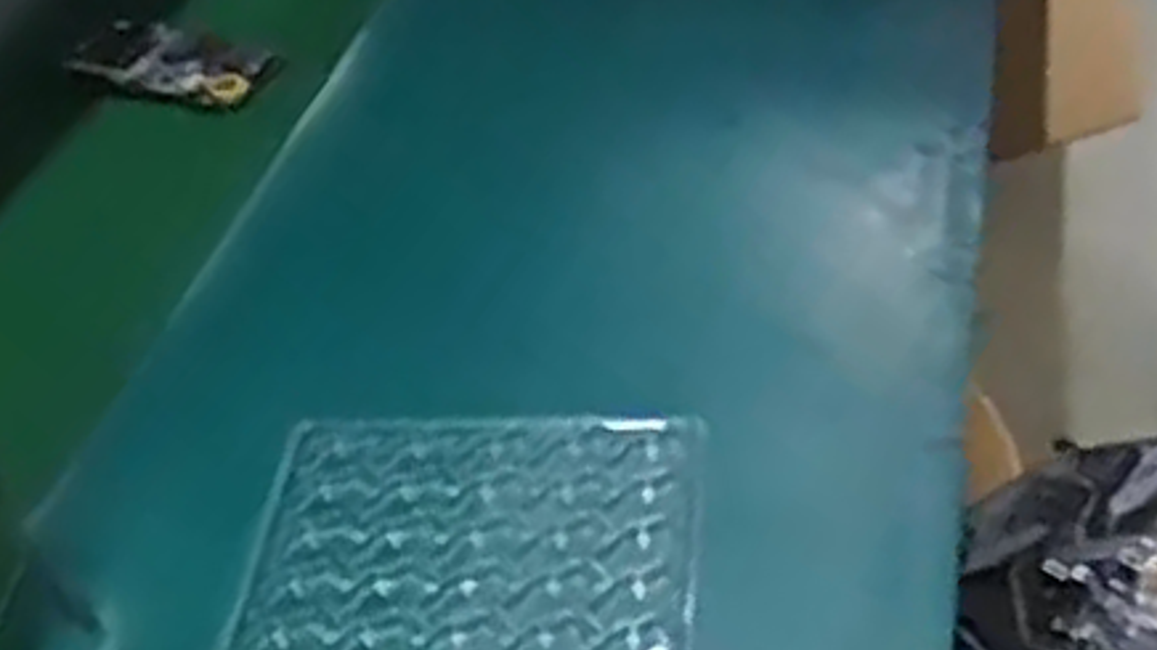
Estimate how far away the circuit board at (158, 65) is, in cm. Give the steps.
Endpoints: (79, 43), (264, 85)
Physical size ~ 10.7 cm
Size in the image = sqrt((264 - 79)**2 + (85 - 43)**2) = 190 px
Focal length ~ 1660 px
Distance = focal length * physical size / size in the image = 1660 * 10.7 / 190 = 93.5 cm
